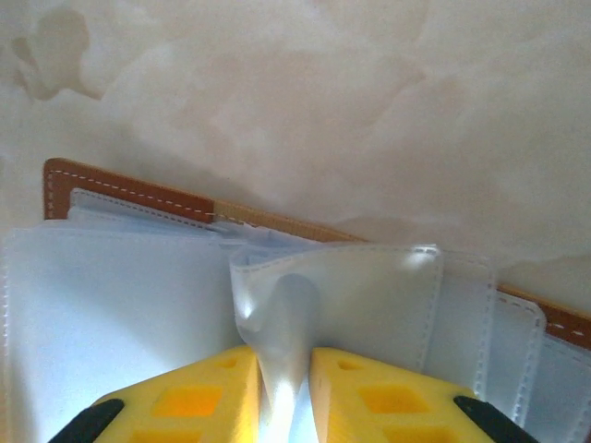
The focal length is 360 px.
pixel (x=24, y=352) camera distance (meters):
0.096
distance from camera to pixel (x=387, y=269) (meters):
0.076
pixel (x=330, y=412) → pixel (x=387, y=269) length (meters):
0.030
pixel (x=364, y=150) ↔ pixel (x=24, y=352) distance (meters):
0.102
distance from camera to pixel (x=336, y=370) (meters):
0.075
pixel (x=330, y=412) camera depth (meters):
0.070
pixel (x=364, y=150) depth (meters):
0.078
